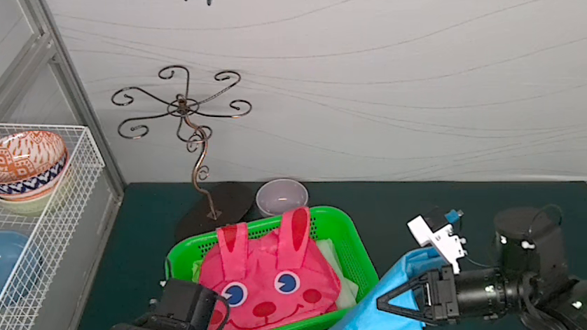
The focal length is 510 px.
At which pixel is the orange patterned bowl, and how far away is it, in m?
(17, 166), 0.747 m
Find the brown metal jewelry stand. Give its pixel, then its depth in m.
(186, 111), 0.923 m
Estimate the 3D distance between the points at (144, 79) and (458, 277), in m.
0.728
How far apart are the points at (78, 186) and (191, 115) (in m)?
0.247
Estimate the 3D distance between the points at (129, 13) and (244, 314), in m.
0.587
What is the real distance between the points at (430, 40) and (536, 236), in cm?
57.8
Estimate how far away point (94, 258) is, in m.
1.151
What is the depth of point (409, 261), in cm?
68.7
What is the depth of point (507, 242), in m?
0.567
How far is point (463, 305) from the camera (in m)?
0.609
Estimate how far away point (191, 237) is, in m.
1.000
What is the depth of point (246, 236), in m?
1.021
